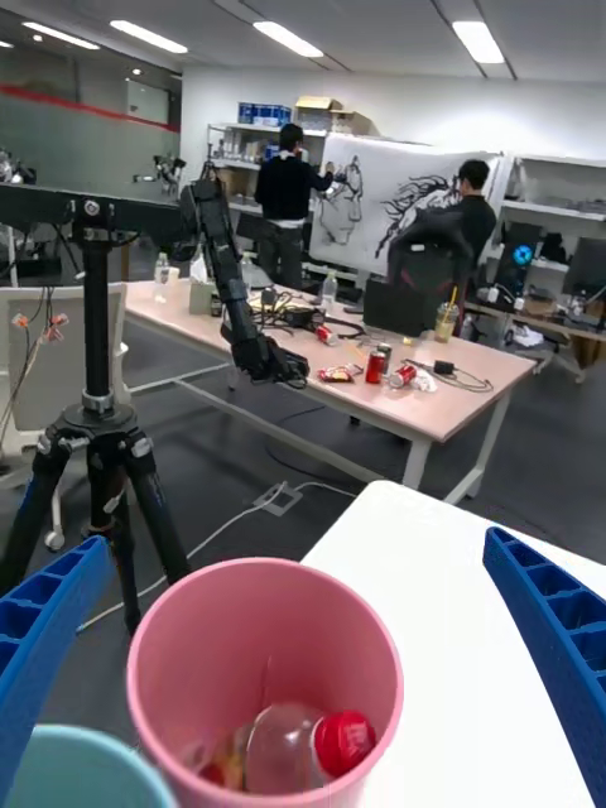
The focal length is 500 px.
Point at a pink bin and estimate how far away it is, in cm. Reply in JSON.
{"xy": [208, 654], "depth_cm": 36.6}
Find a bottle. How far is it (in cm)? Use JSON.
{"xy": [328, 291], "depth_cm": 243.4}
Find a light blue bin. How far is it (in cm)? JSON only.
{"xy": [62, 766], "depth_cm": 24.2}
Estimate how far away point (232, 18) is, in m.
5.25
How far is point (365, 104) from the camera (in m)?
6.63
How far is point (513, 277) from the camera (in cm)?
335.3
